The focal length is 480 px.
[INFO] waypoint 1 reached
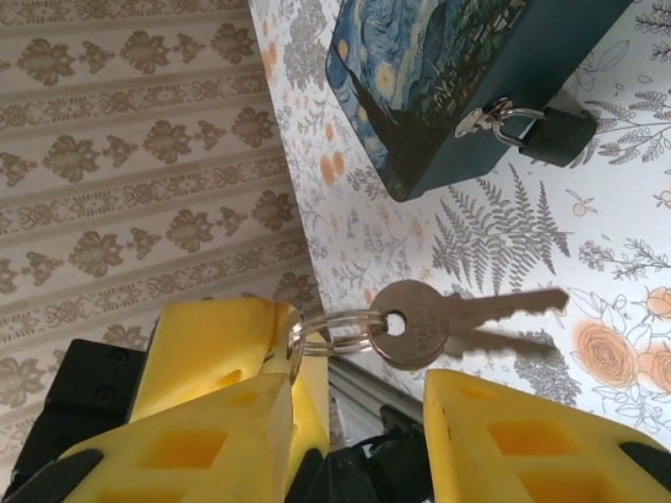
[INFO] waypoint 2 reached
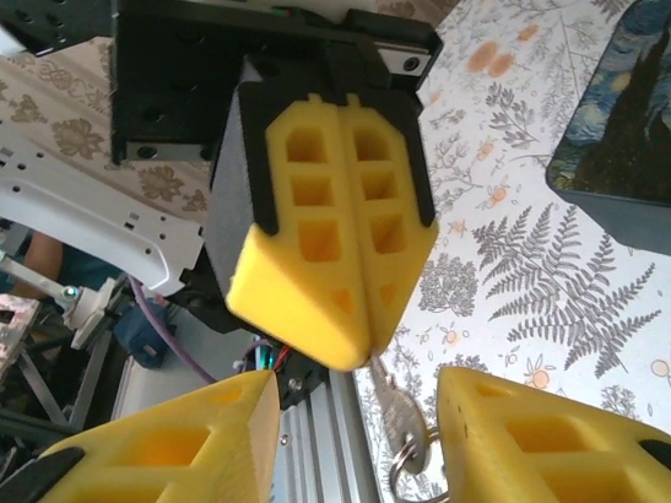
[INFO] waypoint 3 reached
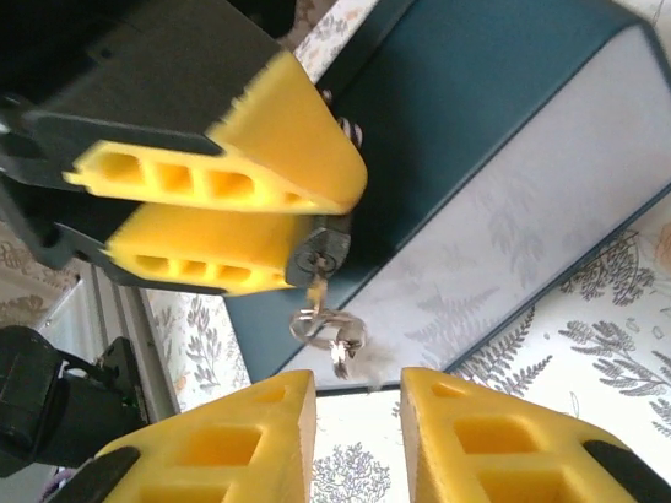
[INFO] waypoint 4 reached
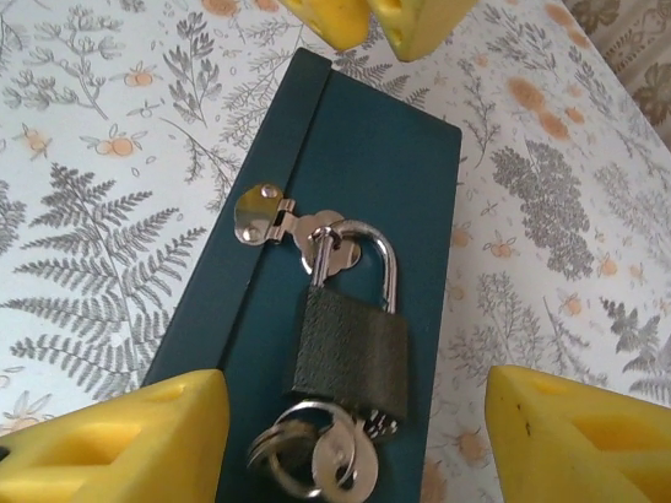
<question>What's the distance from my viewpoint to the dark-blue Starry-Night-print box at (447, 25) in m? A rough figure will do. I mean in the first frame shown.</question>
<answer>About 0.23 metres.</answer>
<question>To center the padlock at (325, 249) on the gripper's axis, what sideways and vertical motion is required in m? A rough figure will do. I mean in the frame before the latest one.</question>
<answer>Left 0.01 metres, up 0.01 metres.</answer>
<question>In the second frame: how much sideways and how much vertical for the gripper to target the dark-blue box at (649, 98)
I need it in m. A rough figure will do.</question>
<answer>Right 0.15 metres, up 0.02 metres.</answer>
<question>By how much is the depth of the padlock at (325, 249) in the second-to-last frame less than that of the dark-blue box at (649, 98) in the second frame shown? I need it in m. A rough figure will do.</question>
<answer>0.11 metres.</answer>
